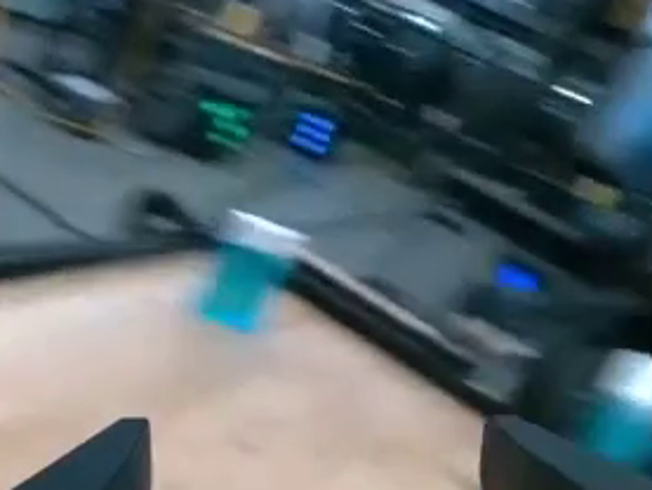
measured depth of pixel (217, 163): 5.26 meters.
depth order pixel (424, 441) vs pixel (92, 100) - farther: Pixel (92, 100).
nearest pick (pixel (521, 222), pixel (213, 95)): Pixel (521, 222).
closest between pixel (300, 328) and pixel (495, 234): Pixel (300, 328).
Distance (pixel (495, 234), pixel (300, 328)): 0.82 meters.
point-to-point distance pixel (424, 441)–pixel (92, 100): 4.39 meters.
